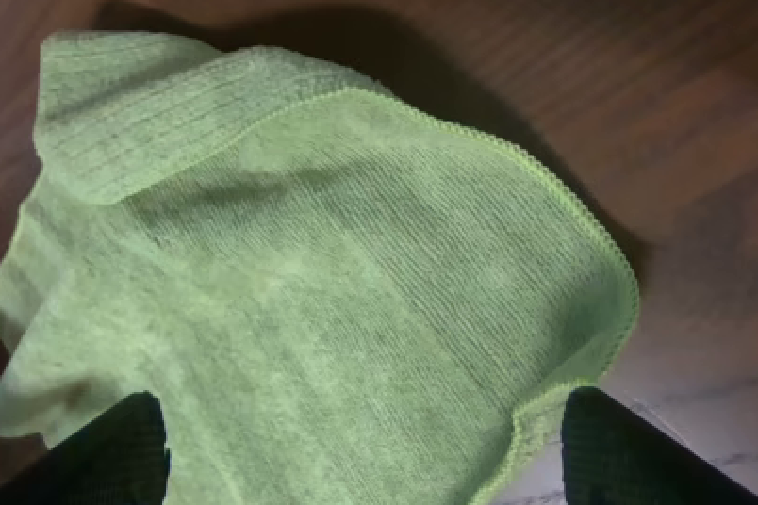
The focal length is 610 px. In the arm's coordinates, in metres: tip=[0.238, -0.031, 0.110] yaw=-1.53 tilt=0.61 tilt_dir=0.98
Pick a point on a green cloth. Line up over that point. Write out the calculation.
Green cloth: pixel (304, 260)
Going straight down, the gripper lands at: (536, 296)
Error right in the image ≈ -0.089 m
Error up in the image ≈ 0.005 m
Image right, in the arm's axes = (cos(yaw), sin(yaw)) = (cos(-1.53), sin(-1.53)) = (0.041, -0.999)
Image up, in the arm's axes = (-sin(yaw), cos(yaw)) = (0.999, 0.041)
Move = error right · image right + error up · image up = -0.089 · (0.041, -0.999) + 0.005 · (0.999, 0.041) = (0.001, 0.089) m
New position = tip + move = (0.238, -0.031) + (0.001, 0.089) = (0.239, 0.058) m
Length of the move = √(0.001² + 0.089²) = 0.089 m
Lined up already (within 0.02 m)? 0.089 ≥ 0.02, so no
